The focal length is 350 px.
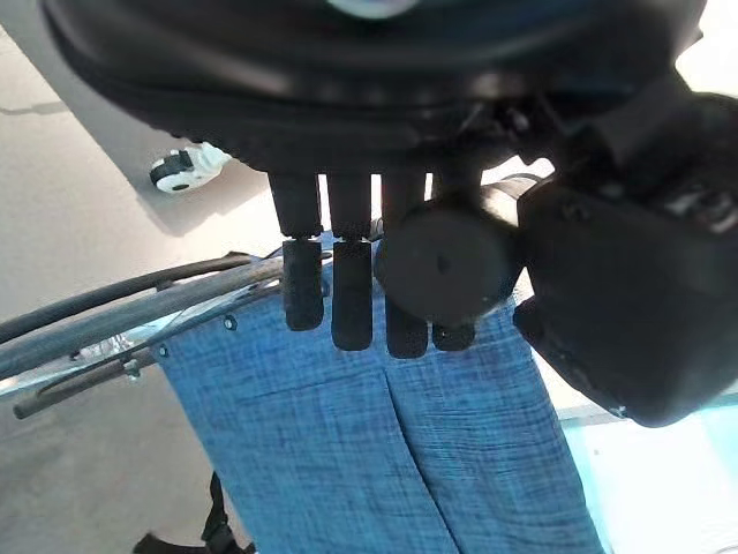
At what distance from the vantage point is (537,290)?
7.2cm

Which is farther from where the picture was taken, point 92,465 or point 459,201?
point 92,465

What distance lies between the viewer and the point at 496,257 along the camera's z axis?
7.1cm

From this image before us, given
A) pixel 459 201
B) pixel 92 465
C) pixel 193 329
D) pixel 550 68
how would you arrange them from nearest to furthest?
pixel 550 68, pixel 459 201, pixel 193 329, pixel 92 465

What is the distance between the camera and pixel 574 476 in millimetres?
180

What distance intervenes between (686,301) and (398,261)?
0.166 feet

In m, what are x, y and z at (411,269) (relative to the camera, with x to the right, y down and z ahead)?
(0.006, -0.004, 0.079)

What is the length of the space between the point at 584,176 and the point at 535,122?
12 millimetres

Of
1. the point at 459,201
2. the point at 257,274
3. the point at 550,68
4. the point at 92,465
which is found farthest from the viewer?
the point at 92,465

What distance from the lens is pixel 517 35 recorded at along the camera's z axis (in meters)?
0.044

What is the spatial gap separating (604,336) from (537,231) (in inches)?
0.87

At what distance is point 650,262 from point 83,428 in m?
0.827

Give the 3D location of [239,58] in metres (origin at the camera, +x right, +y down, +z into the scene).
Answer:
(-0.019, -0.030, 0.047)

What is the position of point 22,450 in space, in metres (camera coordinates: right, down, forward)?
(-0.560, 0.251, 0.530)

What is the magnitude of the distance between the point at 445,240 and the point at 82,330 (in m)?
0.136

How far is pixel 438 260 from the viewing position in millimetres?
76

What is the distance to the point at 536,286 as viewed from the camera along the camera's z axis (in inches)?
2.85

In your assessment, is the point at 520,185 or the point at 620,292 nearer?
the point at 620,292

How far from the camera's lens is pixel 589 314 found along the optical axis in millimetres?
63

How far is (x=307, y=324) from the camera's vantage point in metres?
0.126

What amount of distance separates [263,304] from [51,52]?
38.50 inches

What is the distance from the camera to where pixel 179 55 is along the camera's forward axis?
0.046 meters

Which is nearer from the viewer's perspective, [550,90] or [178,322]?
[550,90]
